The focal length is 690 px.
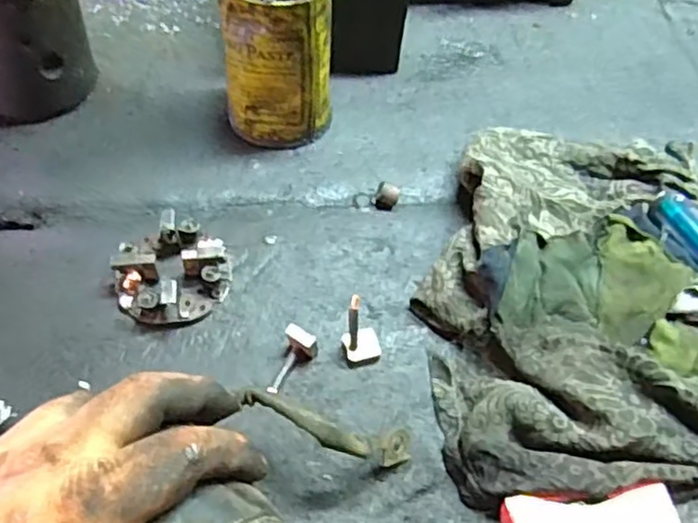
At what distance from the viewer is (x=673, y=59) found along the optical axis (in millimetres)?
600

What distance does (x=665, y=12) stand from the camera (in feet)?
2.102

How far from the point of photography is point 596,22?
24.40 inches

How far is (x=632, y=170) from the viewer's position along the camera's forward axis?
48.2 centimetres

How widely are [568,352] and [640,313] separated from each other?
0.062m

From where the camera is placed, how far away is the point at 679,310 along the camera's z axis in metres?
0.388

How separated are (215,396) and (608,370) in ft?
0.662

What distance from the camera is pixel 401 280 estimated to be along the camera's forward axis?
0.435 metres

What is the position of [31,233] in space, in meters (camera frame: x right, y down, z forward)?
(-0.206, -0.018, 0.450)

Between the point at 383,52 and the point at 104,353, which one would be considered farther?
the point at 383,52

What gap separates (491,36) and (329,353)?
34.7cm

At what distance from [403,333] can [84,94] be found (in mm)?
305

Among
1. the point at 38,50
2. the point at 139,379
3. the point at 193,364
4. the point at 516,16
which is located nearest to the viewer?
the point at 139,379

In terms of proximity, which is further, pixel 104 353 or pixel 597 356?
pixel 104 353

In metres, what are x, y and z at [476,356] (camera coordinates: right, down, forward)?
(0.075, 0.056, 0.400)

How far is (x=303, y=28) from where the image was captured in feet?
1.405

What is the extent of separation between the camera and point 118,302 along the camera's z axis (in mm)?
415

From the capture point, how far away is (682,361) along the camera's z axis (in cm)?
36.9

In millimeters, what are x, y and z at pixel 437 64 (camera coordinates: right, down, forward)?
(74, -164, 574)

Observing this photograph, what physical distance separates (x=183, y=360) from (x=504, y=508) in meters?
0.196

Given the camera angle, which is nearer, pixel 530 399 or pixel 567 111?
pixel 530 399

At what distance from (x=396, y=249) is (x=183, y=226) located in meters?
0.136

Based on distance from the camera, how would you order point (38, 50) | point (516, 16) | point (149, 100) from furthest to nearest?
point (516, 16), point (149, 100), point (38, 50)
